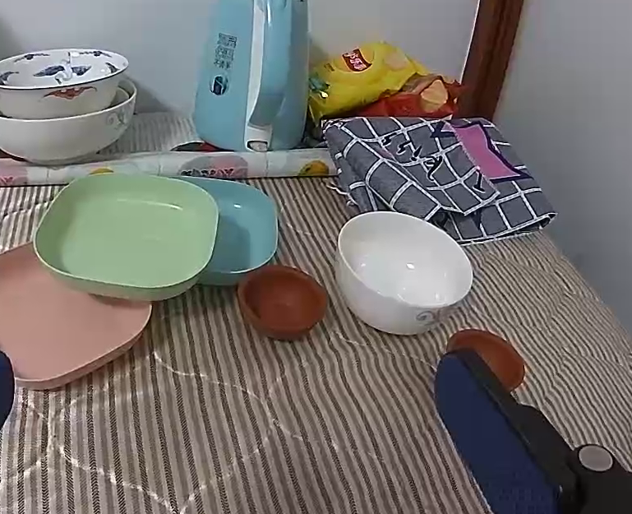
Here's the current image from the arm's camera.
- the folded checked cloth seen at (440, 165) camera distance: 607 millimetres.
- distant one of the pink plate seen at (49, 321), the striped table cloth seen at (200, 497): The pink plate.
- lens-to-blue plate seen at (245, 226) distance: 501 millimetres.
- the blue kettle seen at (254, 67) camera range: 538 millimetres.
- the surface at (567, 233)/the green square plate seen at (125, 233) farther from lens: The surface at (567, 233).
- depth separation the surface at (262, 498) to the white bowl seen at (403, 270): 172 millimetres.
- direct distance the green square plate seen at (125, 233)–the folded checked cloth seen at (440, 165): 385 millimetres.
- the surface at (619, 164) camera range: 618 millimetres.
